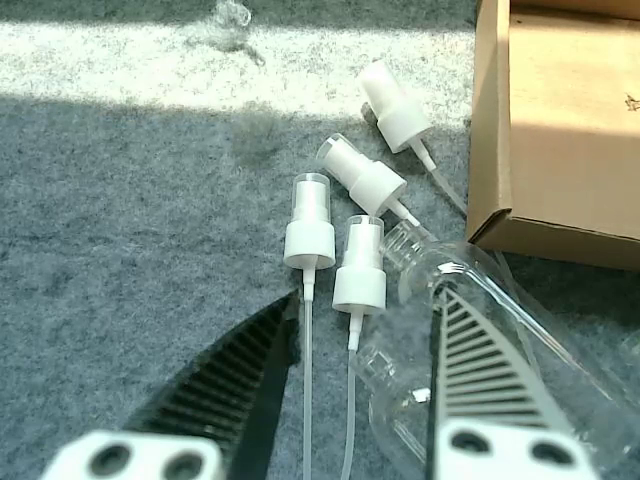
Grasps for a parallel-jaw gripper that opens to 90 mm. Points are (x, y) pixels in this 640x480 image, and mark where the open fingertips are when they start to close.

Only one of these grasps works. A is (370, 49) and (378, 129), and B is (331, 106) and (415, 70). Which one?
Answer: B

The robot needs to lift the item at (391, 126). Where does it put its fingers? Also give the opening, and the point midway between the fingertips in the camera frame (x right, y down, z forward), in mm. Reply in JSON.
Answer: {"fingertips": [[356, 140], [431, 107]], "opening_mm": 42, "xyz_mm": [38, -58, 226]}

